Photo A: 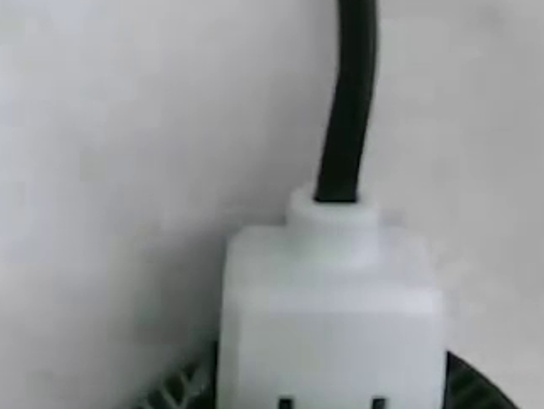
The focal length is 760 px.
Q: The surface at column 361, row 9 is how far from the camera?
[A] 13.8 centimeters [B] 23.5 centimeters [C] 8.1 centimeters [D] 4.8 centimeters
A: C
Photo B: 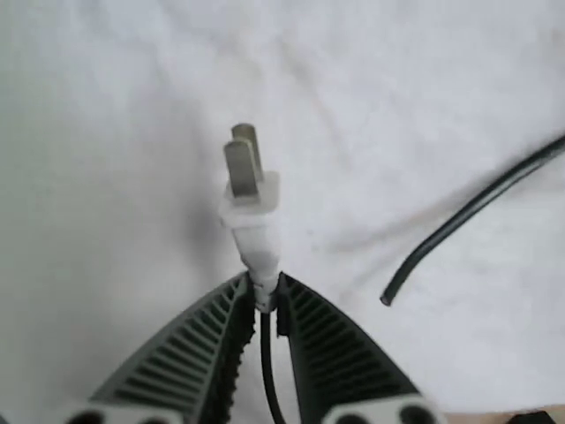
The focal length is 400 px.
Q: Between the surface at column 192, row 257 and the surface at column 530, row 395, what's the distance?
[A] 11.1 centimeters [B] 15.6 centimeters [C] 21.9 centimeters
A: B
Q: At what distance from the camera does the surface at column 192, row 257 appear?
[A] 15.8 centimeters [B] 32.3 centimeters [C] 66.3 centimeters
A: A
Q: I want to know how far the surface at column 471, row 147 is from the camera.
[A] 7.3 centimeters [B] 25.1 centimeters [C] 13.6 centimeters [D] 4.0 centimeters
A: C
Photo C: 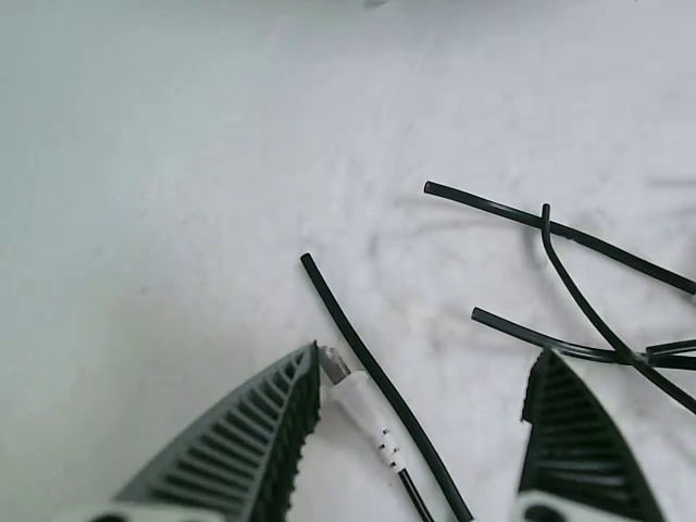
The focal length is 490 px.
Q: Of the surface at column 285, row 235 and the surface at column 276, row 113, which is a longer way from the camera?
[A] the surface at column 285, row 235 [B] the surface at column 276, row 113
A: B
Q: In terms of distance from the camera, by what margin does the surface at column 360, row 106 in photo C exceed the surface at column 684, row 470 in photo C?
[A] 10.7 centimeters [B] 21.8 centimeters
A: A
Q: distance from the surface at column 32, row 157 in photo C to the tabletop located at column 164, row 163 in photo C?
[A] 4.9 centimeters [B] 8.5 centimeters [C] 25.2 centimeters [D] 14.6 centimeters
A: B
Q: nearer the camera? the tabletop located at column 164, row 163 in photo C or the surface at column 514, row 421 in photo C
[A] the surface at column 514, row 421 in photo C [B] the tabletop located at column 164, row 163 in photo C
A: A
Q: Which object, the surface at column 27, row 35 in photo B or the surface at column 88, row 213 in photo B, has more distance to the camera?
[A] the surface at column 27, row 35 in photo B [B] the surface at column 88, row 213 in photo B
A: B
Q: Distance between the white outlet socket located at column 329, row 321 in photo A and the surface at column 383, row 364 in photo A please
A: 0.9 centimeters
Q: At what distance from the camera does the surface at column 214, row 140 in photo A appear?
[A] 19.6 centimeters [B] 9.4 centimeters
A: B
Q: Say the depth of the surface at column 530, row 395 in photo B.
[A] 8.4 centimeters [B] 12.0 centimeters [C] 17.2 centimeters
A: C
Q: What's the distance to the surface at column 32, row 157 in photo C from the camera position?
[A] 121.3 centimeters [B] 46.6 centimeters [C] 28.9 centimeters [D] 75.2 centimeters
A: C
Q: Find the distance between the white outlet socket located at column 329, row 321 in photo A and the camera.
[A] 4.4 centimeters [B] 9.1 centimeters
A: B
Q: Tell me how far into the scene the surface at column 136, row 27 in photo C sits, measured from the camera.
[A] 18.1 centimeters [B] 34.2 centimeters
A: B
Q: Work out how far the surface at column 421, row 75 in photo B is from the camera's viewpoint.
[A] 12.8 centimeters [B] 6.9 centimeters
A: A
